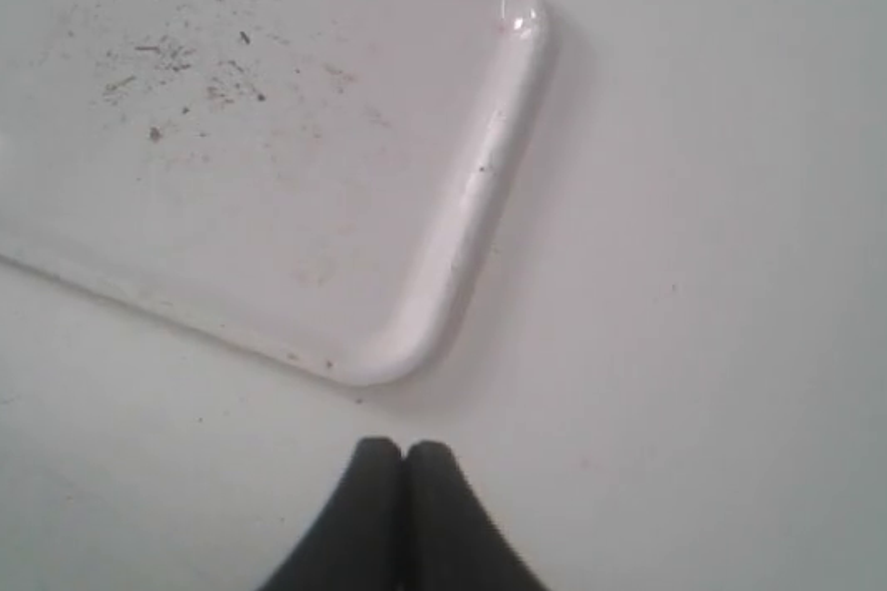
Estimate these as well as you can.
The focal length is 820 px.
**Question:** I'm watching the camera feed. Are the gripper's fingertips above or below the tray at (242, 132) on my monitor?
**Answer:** Below.

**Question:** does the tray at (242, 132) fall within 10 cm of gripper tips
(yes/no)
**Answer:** No.

